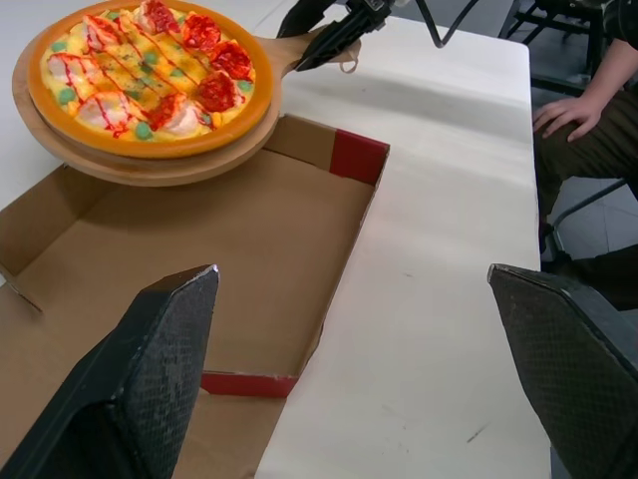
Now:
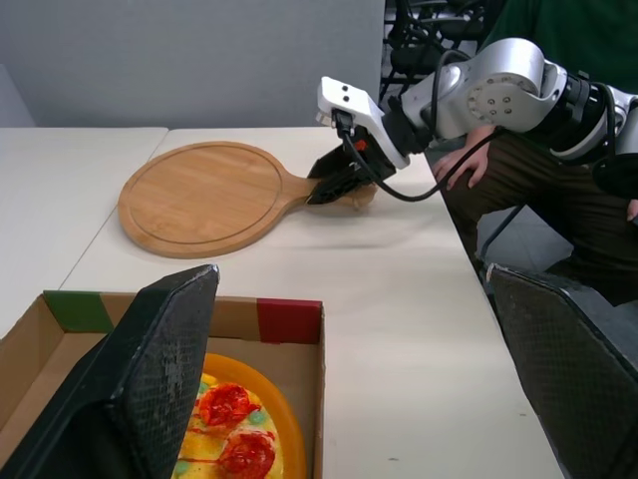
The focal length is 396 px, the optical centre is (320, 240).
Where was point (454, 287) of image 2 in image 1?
[510, 186]
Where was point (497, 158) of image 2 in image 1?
[611, 117]
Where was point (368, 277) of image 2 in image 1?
[434, 156]
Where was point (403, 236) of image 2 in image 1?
[479, 134]
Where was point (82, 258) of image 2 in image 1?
hidden
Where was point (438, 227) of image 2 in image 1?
[516, 136]
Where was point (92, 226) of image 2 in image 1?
hidden
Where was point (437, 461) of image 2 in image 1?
[443, 291]
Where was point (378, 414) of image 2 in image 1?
[407, 247]
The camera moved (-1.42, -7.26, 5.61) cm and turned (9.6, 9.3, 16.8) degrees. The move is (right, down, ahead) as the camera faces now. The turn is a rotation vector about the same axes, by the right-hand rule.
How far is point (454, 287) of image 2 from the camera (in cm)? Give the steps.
In image 1: (510, 186)
Lens distortion: small
Without the rotation = (510, 186) rotated by (-9.6, -9.3, -16.8) degrees = (422, 213)
Parallax in y = 213 - 287 = -74 px
Pixels from centre = 213 - 240 = -27 px
Depth = (focal length * move down - pixels from centre * move ahead) / parallax = (396 * (-7.26) - (-27) * 5.61) / (-74) = (-2874.96 - (-151.47)) / (-74) = -2723.49 / (-74) = 36.8 cm
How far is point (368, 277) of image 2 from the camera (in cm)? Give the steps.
In image 1: (434, 156)
Lens distortion: small
Without the rotation = (434, 156) rotated by (-9.6, -9.3, -16.8) degrees = (348, 206)
Parallax in y = 206 - 277 = -71 px
Pixels from centre = 206 - 240 = -34 px
Depth = (focal length * move down - pixels from centre * move ahead) / parallax = (396 * (-7.26) - (-34) * 5.61) / (-71) = (-2874.96 - (-190.74)) / (-71) = -2684.22 / (-71) = 37.8 cm
